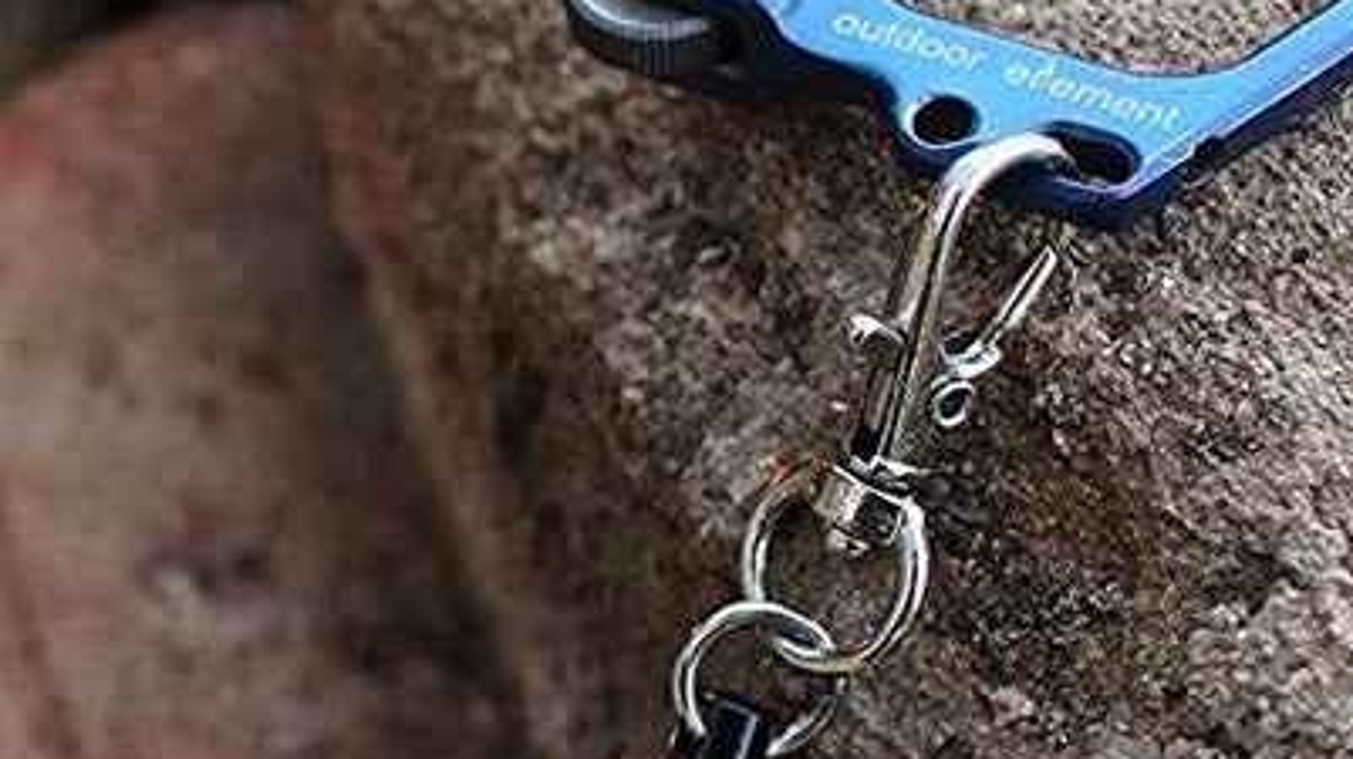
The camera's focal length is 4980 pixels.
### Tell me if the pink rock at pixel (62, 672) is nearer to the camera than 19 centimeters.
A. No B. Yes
A.

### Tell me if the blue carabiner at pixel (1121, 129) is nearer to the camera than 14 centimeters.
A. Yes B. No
B.

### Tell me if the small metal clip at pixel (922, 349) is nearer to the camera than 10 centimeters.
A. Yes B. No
B.

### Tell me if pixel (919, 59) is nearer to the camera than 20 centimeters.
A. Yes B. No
B.

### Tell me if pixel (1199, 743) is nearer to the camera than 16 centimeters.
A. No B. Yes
A.

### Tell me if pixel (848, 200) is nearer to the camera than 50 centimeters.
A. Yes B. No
A.

